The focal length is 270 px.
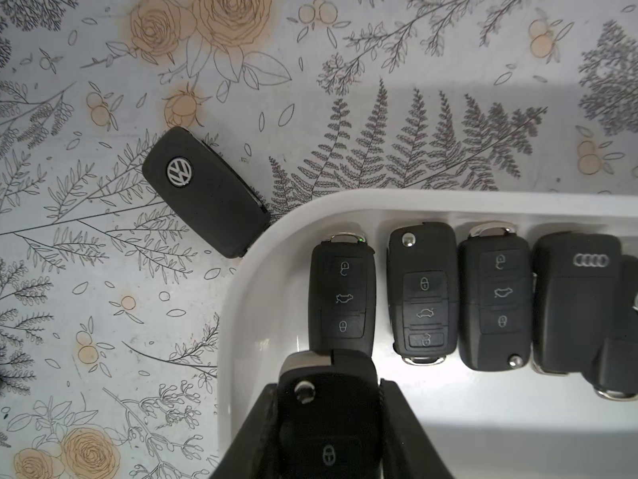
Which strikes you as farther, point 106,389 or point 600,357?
point 106,389

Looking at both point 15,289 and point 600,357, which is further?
point 15,289

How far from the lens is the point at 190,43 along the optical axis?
141mm

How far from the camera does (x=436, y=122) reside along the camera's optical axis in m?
0.137

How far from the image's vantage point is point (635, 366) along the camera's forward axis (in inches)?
4.92

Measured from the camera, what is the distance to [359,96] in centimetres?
13.8

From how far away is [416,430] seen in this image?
6.4cm

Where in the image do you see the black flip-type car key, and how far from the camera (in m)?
(326, 439), 0.076 m

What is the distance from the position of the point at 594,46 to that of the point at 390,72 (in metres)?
0.098

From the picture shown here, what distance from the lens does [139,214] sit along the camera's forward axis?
0.154 metres

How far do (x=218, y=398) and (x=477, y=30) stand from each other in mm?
188

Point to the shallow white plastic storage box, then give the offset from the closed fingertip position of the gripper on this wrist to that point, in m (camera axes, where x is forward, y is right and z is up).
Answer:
[235,315], offset (-0.008, -0.029, 0.028)

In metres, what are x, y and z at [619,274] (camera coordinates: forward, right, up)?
(0.121, 0.140, -0.015)

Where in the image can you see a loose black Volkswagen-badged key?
(204, 194)

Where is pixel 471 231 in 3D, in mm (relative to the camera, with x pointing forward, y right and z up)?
(132, 76, 3)

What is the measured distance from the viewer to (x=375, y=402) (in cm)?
7.8

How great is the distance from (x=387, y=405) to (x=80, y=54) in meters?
0.209

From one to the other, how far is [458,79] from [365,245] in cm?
9.1

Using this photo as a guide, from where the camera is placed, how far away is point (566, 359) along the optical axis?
0.414 ft

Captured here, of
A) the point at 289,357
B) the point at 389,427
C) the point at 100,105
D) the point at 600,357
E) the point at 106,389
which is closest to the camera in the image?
the point at 389,427
